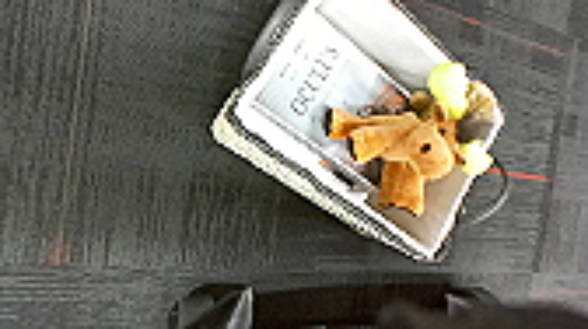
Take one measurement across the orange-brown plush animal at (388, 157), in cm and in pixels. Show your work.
Physical size ≈ 13.1 cm
Edges: (378, 198), (399, 116)
Size in pixels = √((399 − 378)² + (198 − 116)²) = 85 px
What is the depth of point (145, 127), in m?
0.499
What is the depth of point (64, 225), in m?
0.468
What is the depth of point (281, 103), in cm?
46.0
